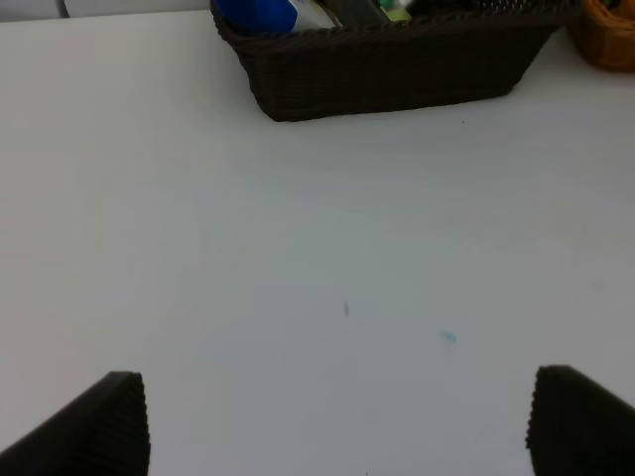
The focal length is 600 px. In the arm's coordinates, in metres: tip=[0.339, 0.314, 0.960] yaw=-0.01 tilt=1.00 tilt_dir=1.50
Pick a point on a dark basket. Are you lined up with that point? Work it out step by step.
Dark basket: at (397, 69)
Going straight down, the gripper lands: below the image
Error right in the image ≈ 0.080 m
Error up in the image ≈ 0.357 m
Image right, in the arm's axes = (cos(yaw), sin(yaw)) = (cos(-0.01), sin(-0.01)) = (1.000, -0.010)
Image up, in the arm's axes = (-sin(yaw), cos(yaw)) = (0.010, 1.000)
Move = error right · image right + error up · image up = 0.080 · (1.000, -0.010) + 0.357 · (0.010, 1.000) = (0.084, 0.356) m
Target = tip + move = (0.339, 0.314) + (0.084, 0.356) = (0.423, 0.670) m
Distance to move = √(0.084² + 0.356²) = 0.366 m
Lined up (within 0.02 m)? 0.366 ≥ 0.02, so no
